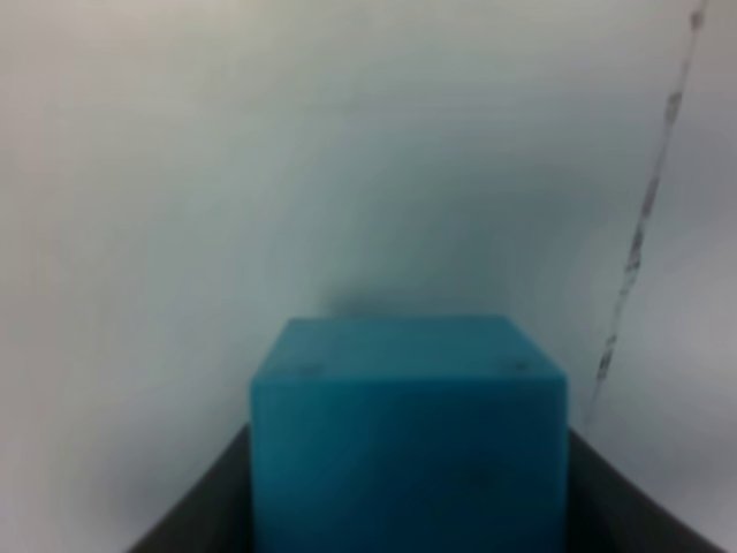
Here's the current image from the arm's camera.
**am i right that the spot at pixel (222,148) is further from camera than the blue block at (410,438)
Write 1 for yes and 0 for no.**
1

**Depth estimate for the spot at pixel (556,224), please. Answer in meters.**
0.16 meters.

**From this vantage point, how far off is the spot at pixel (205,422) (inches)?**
6 inches.

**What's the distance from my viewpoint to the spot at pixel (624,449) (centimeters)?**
18 centimeters.

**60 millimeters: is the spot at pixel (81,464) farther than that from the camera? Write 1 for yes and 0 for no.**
1

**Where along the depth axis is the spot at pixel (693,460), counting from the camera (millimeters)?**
100 millimeters.

